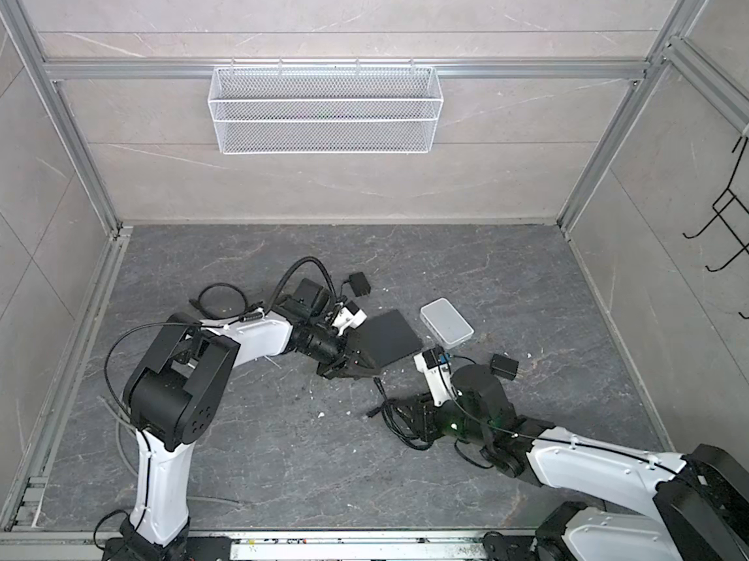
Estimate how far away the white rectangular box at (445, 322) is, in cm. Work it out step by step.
Opposite edges: (428, 302), (462, 341)
Actual size ≈ 11.0 cm
Size in the image = √((462 − 428)² + (341 − 302)²) = 52 px
Focal length ≈ 480 px
Depth = focal length × actual size / size in the image = 480 × 11.0 / 52 = 101.5 cm
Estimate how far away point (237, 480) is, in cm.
83.3
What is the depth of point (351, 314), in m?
0.908
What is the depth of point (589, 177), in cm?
114.2
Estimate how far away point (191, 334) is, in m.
0.583
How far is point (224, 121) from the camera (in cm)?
89.8
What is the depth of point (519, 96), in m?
1.004
